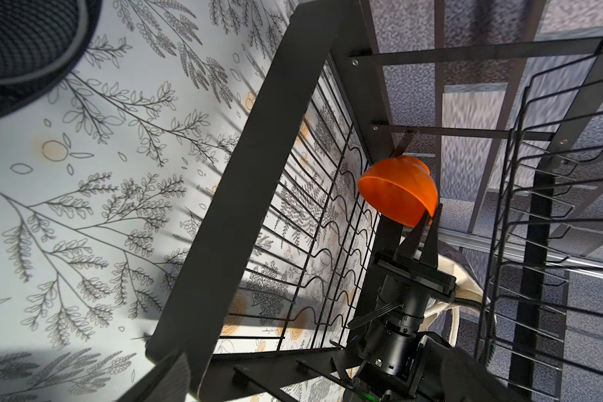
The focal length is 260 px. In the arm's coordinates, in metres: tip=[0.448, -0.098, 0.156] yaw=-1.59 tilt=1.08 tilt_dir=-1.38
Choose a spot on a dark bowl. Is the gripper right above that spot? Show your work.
Dark bowl: at (5, 32)
Going straight down, the gripper lands at: (119, 271)
Error right in the image ≈ -0.034 m
Error up in the image ≈ 0.101 m
Image right, in the arm's axes = (cos(yaw), sin(yaw)) = (cos(-1.59), sin(-1.59)) = (-0.019, -1.000)
Image up, in the arm's axes = (-sin(yaw), cos(yaw)) = (1.000, -0.019)
Move = error right × image right + error up × image up = -0.034 × (-0.019, -1.000) + 0.101 × (1.000, -0.019) = (0.102, 0.032) m
New position = tip + move = (0.448, -0.098) + (0.102, 0.032) = (0.550, -0.066) m
Length of the move = √(0.102² + 0.032²) = 0.107 m
Lined up (within 0.02 m)? 0.107 ≥ 0.02, so no
